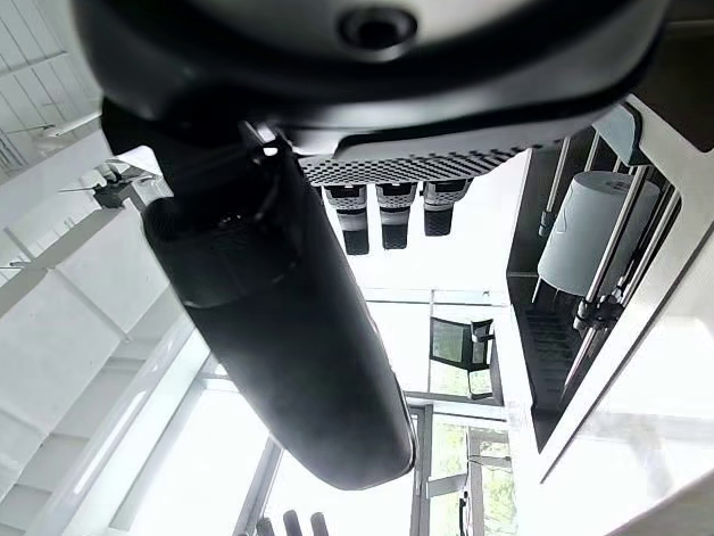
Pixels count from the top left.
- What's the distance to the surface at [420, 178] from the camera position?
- 92 millimeters
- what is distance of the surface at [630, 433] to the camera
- 221 millimeters
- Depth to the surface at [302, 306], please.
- 62 millimeters
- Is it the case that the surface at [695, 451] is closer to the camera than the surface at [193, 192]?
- no
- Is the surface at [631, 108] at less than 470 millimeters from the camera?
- yes
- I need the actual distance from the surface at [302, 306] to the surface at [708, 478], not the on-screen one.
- 227 millimeters
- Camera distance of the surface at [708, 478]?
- 160 millimeters
